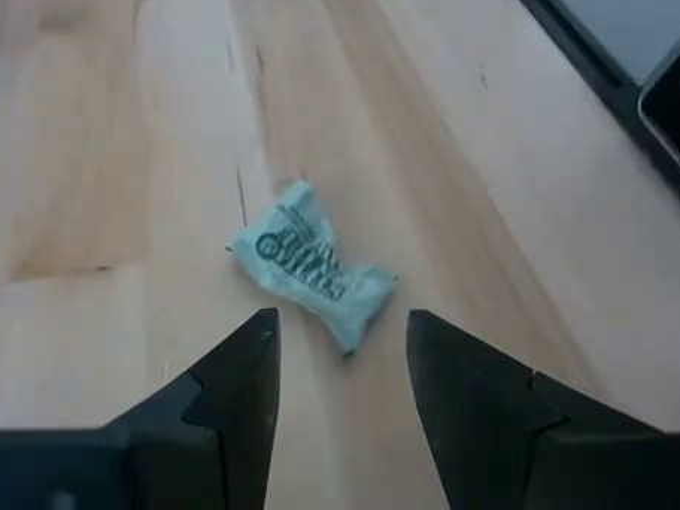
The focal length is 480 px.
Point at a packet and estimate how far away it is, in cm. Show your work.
Location: (315, 266)
Opposite edges: (266, 216), (368, 324)
Size in pixels = sqrt((368 - 266)^2 + (324 - 216)^2) = 149 px
Actual size ≈ 4.5 cm
Distance from the camera = focal length * actual size / size in pixels = 480 * 4.5 / 149 = 14.5 cm
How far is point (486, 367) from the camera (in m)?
0.076
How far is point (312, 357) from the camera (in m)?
0.138
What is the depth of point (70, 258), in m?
0.156
